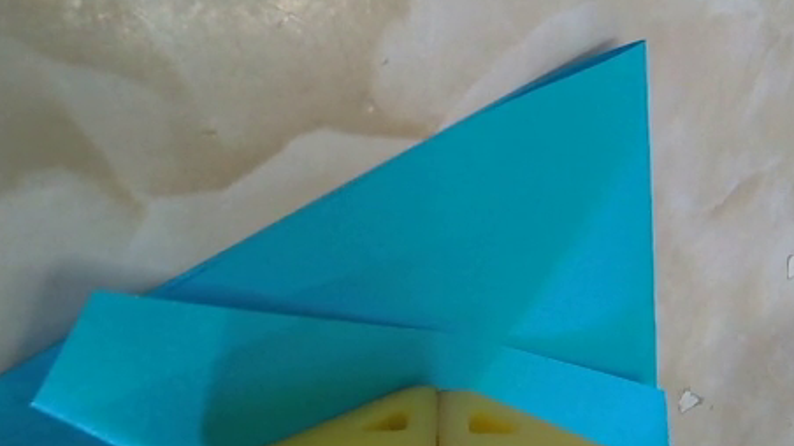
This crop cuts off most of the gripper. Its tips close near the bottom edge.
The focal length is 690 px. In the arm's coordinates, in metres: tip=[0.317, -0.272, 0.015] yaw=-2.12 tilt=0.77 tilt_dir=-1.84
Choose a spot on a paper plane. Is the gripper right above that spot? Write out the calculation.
Paper plane: pixel (461, 237)
Going straight down, the gripper lands at: (426, 418)
Error right in the image ≈ 0.004 m
Error up in the image ≈ 0.026 m
Image right, in the arm's axes = (cos(yaw), sin(yaw)) = (cos(-2.12), sin(-2.12)) = (-0.522, -0.853)
Image up, in the arm's axes = (-sin(yaw), cos(yaw)) = (0.853, -0.522)
Move = error right × image right + error up × image up = 0.004 × (-0.522, -0.853) + 0.026 × (0.853, -0.522) = (0.020, -0.017) m
New position = tip + move = (0.317, -0.272) + (0.020, -0.017) = (0.337, -0.289) m
Distance to move = √(0.020² + (-0.017)²) = 0.026 m
Lined up (within 0.02 m)? 0.026 ≥ 0.02, so no
